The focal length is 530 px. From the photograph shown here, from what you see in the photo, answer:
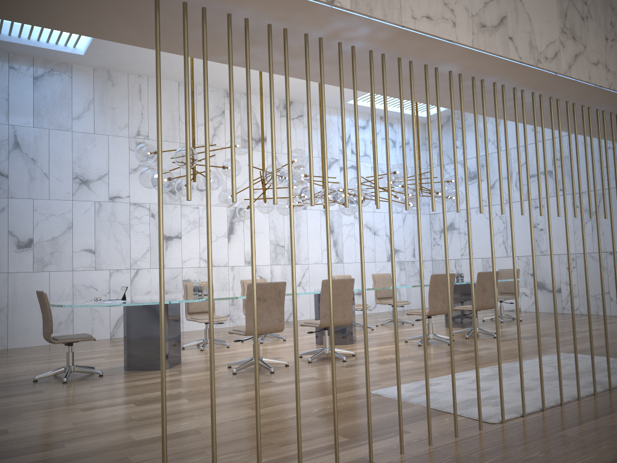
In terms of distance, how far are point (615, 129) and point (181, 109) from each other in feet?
25.8

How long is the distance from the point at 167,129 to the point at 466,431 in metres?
8.70

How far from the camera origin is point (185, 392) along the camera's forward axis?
5.05 metres

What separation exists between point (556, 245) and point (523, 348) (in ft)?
17.6

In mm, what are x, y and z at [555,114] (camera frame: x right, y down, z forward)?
(2340, -1111, 5067)

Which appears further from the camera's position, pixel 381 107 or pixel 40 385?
pixel 381 107

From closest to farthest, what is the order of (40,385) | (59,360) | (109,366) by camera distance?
1. (40,385)
2. (109,366)
3. (59,360)

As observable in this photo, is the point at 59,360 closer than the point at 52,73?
Yes

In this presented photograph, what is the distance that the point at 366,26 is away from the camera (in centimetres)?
309

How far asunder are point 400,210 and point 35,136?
8.58 m

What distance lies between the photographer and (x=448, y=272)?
11.6 ft

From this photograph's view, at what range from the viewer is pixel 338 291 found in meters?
6.53

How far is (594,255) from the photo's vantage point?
35.3 ft

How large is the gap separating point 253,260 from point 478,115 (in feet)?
38.6

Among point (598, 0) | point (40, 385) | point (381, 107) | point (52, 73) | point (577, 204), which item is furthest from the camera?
point (381, 107)

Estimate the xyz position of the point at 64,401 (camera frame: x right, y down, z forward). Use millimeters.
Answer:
(-2227, 1550, 4883)

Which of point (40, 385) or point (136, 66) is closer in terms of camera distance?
point (40, 385)

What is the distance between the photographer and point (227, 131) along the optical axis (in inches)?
446

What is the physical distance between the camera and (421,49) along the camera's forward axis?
343 cm

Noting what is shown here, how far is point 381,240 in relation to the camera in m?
13.5

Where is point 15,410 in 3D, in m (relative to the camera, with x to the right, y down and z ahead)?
(-2.51, 1.54, 4.59)

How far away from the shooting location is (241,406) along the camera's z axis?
447cm

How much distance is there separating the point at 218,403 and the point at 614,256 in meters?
3.70
